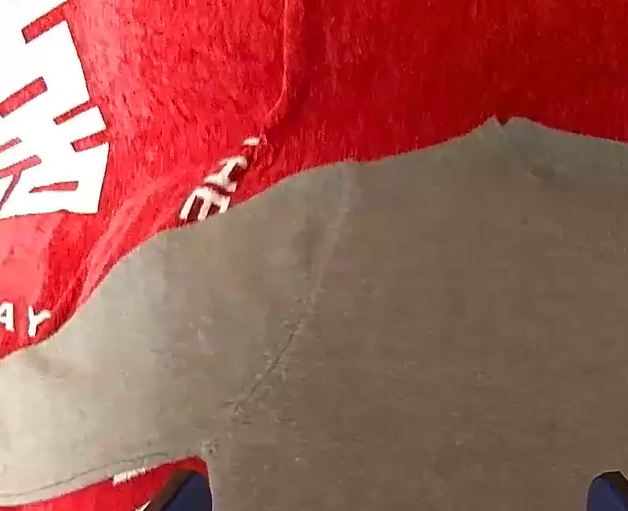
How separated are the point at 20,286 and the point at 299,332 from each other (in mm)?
313

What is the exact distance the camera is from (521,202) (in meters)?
0.243

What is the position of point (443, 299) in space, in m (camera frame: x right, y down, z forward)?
(0.066, 0.022, 0.223)

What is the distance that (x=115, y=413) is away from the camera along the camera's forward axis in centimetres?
24.1

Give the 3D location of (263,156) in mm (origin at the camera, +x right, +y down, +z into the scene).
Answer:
(-39, -74, 332)

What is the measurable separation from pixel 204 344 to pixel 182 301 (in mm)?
34

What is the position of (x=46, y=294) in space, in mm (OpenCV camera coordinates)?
(-250, 23, 366)

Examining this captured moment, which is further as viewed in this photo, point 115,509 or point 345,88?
point 345,88

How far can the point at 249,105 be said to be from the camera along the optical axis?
0.330 meters

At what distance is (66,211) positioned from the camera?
16.43 inches

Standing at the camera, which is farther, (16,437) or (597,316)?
(16,437)

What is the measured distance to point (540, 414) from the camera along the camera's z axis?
0.581 ft

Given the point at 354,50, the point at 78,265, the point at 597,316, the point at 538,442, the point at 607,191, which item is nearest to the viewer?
the point at 538,442

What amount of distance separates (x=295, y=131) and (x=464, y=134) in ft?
0.389

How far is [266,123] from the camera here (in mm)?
324

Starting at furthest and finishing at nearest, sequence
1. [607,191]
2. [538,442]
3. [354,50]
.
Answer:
[354,50], [607,191], [538,442]

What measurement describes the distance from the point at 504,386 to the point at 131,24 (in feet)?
1.179

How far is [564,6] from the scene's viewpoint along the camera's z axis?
0.668ft

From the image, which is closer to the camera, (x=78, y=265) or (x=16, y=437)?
(x=16, y=437)

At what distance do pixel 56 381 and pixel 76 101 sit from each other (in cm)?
26.9

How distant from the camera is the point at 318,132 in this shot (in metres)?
0.316

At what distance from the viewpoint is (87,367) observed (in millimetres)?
271

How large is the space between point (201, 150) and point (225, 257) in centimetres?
14.1
